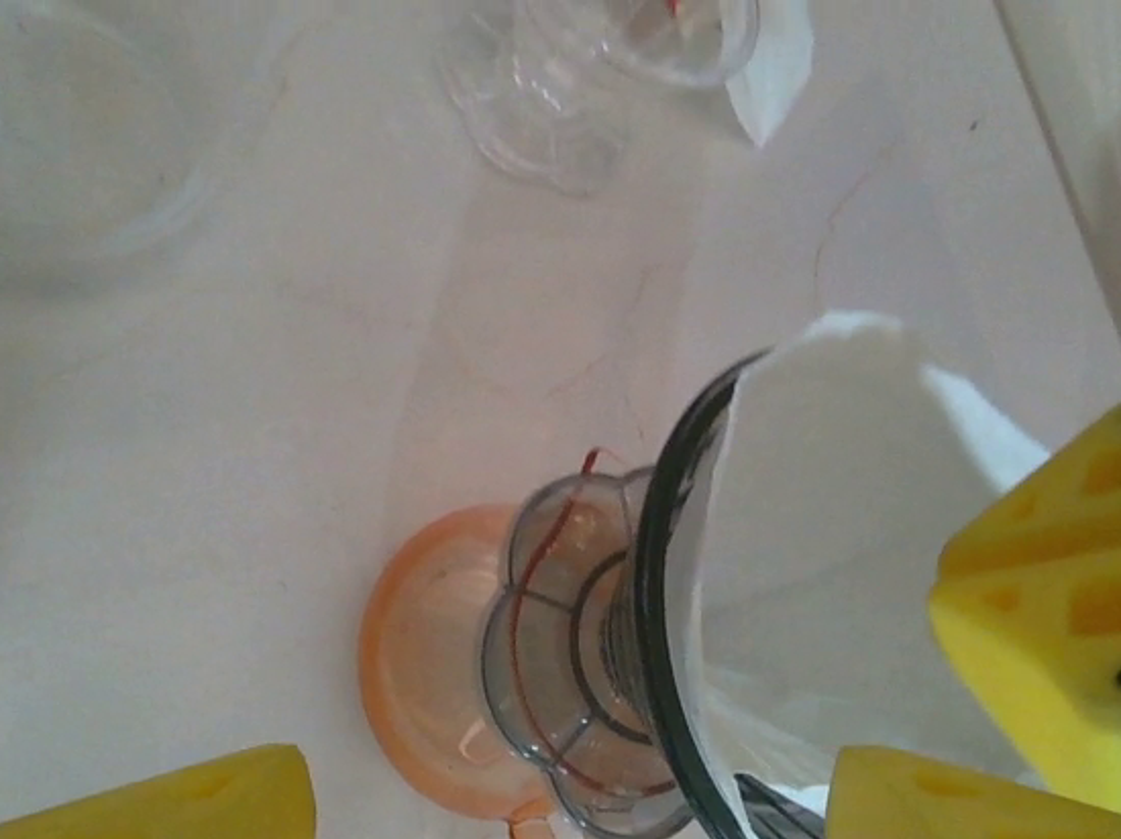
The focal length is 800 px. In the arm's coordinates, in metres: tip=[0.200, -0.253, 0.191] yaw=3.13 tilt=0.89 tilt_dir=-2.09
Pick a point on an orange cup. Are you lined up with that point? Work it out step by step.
Orange cup: at (426, 673)
Spot straight below the gripper: (273, 754)
Error right in the picture ≈ 0.047 m
Error up in the picture ≈ 0.025 m
Picture right, in the arm's axes = (cos(yaw), sin(yaw)) = (cos(3.13), sin(3.13)) = (-1.000, 0.012)
Picture up, in the arm's axes = (-sin(yaw), cos(yaw)) = (-0.012, -1.000)
Move = error right × picture right + error up × picture up = 0.047 × (-1.000, 0.012) + 0.025 × (-0.012, -1.000) = (-0.047, -0.024) m
Goal = tip + move = (0.200, -0.253) + (-0.047, -0.024) = (0.153, -0.277) m
Length of the move = √((-0.047)² + (-0.024)²) = 0.053 m
Lined up (within 0.02 m)? 0.053 ≥ 0.02, so no
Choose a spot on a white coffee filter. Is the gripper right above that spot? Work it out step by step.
White coffee filter: at (824, 550)
Spot straight below the gripper: (273, 754)
Error right in the picture ≈ 0.081 m
Error up in the picture ≈ 0.042 m
Picture right, in the arm's axes = (cos(yaw), sin(yaw)) = (cos(3.13), sin(3.13)) = (-1.000, 0.012)
Picture up, in the arm's axes = (-sin(yaw), cos(yaw)) = (-0.012, -1.000)
Move = error right × picture right + error up × picture up = 0.081 × (-1.000, 0.012) + 0.042 × (-0.012, -1.000) = (-0.082, -0.041) m
Goal = tip + move = (0.200, -0.253) + (-0.082, -0.041) = (0.118, -0.294) m
Length of the move = √((-0.082)² + (-0.041)²) = 0.092 m
Lined up (within 0.02 m)? 0.092 ≥ 0.02, so no
